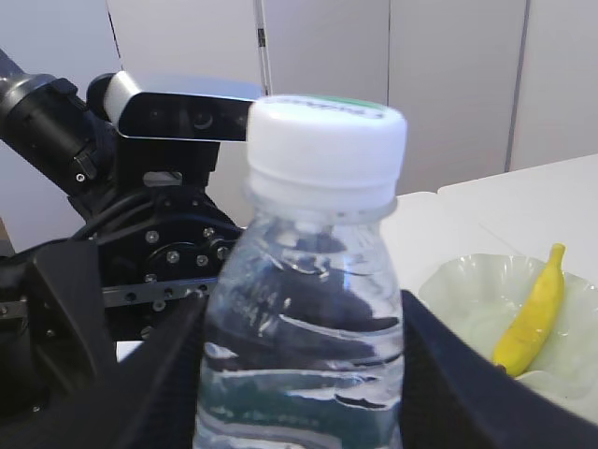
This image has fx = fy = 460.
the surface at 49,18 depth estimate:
47.1 inches
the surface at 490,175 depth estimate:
66.9 inches
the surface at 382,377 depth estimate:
3.6 inches
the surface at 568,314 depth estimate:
22.7 inches
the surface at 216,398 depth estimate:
3.6 inches
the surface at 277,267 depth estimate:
3.6 inches
